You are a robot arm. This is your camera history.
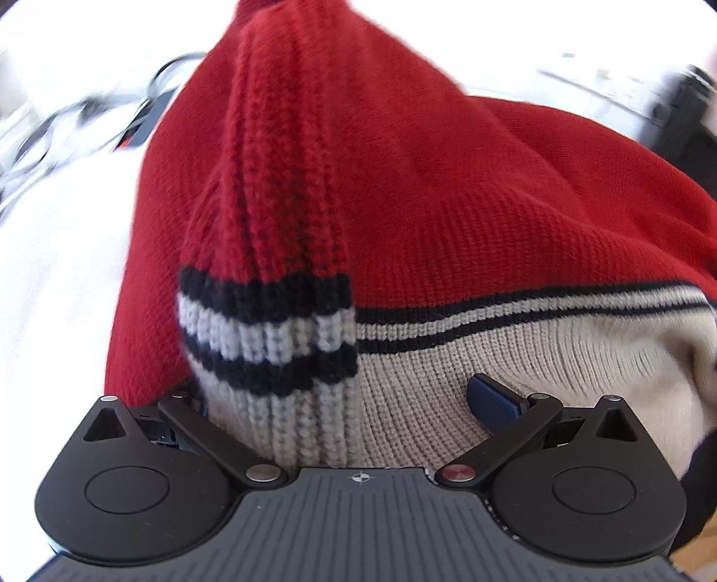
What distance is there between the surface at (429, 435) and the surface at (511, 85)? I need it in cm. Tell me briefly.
~49.9 cm
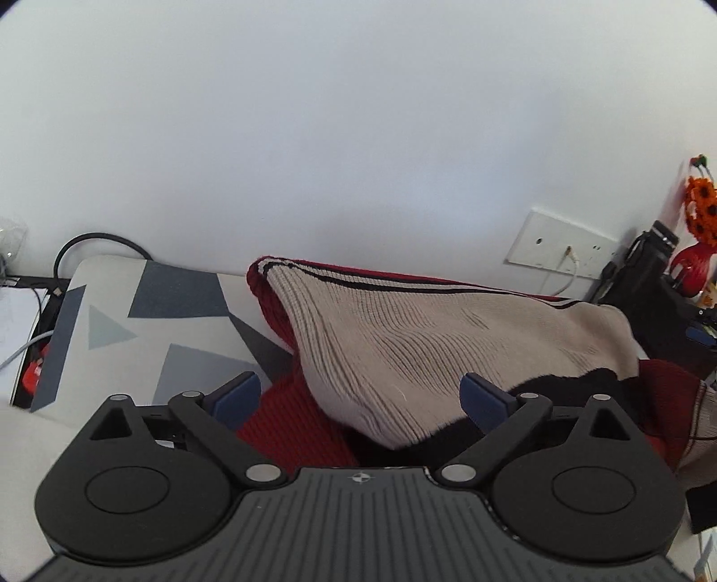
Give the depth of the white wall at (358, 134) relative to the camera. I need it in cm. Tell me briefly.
Its depth is about 29.4 cm.
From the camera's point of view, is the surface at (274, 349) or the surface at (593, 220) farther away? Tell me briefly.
Looks like the surface at (593, 220).
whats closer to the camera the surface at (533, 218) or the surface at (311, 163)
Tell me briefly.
Should be the surface at (311, 163).
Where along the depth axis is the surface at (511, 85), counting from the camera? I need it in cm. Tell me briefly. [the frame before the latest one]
The depth is 39.4 cm.
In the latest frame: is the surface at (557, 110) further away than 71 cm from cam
Nope.
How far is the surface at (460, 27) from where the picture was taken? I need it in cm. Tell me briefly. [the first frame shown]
Roughly 32.9 cm from the viewpoint.
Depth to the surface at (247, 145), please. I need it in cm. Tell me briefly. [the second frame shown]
Around 27.7 cm.
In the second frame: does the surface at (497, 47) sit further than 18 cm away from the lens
Yep.
